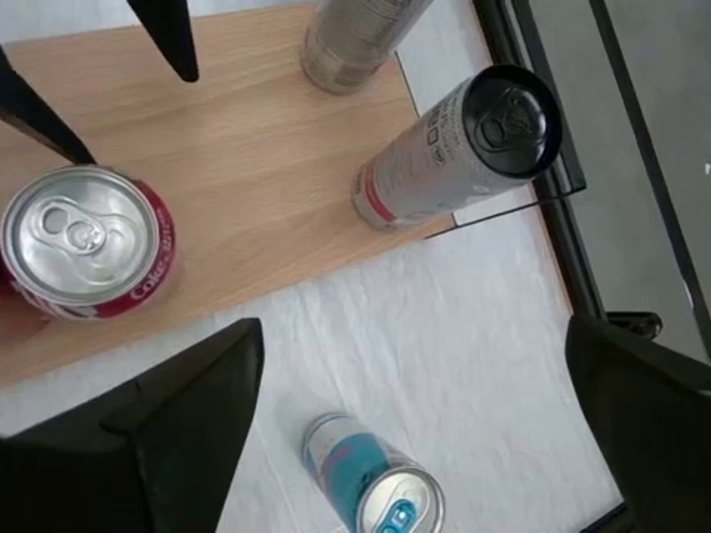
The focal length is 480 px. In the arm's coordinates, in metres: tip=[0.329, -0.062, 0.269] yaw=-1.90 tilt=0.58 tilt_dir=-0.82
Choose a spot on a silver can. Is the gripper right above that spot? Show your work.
Silver can: at (479, 147)
Going straight down, the gripper lands at: (274, 339)
Offset right in the image ≈ 0.063 m
Offset up in the image ≈ 0.086 m
Image right, in the arm's axes = (cos(yaw), sin(yaw)) = (cos(-1.90), sin(-1.90)) = (-0.323, -0.946)
Image up, in the arm's axes = (-sin(yaw), cos(yaw)) = (0.946, -0.323)
Move = offset right × image right + offset up × image up = 0.063 × (-0.323, -0.946) + 0.086 × (0.946, -0.323) = (0.061, -0.087) m
New position = tip + move = (0.329, -0.062) + (0.061, -0.087) = (0.390, -0.149) m
Distance to move = √(0.061² + (-0.087)²) = 0.106 m
Lined up (within 0.02 m)? 0.106 ≥ 0.02, so no
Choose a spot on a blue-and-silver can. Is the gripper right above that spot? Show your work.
Blue-and-silver can: at (382, 490)
Going straight down, the gripper lands at: (274, 339)
Offset right in the image ≈ 0.043 m
Offset up in the image ≈ -0.077 m
Image right, in the arm's axes = (cos(yaw), sin(yaw)) = (cos(-1.90), sin(-1.90)) = (-0.323, -0.946)
Image up, in the arm's axes = (-sin(yaw), cos(yaw)) = (0.946, -0.323)
Move = offset right × image right + offset up × image up = 0.043 × (-0.323, -0.946) + (-0.077) × (0.946, -0.323) = (-0.087, -0.016) m
New position = tip + move = (0.329, -0.062) + (-0.087, -0.016) = (0.242, -0.078) m
Distance to move = √((-0.087)² + (-0.016)²) = 0.088 m
Lined up (within 0.02 m)? 0.088 ≥ 0.02, so no
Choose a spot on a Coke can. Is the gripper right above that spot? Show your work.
Coke can: at (86, 228)
Going straight down, the gripper lands at: (274, 339)
Offset right in the image ≈ -0.094 m
Offset up in the image ≈ 0.044 m
Image right, in the arm's axes = (cos(yaw), sin(yaw)) = (cos(-1.90), sin(-1.90)) = (-0.323, -0.946)
Image up, in the arm's axes = (-sin(yaw), cos(yaw)) = (0.946, -0.323)
Move = offset right × image right + offset up × image up = -0.094 × (-0.323, -0.946) + 0.044 × (0.946, -0.323) = (0.072, 0.075) m
New position = tip + move = (0.329, -0.062) + (0.072, 0.075) = (0.401, 0.013) m
Distance to move = √(0.072² + 0.075²) = 0.104 m
Lined up (within 0.02 m)? 0.104 ≥ 0.02, so no
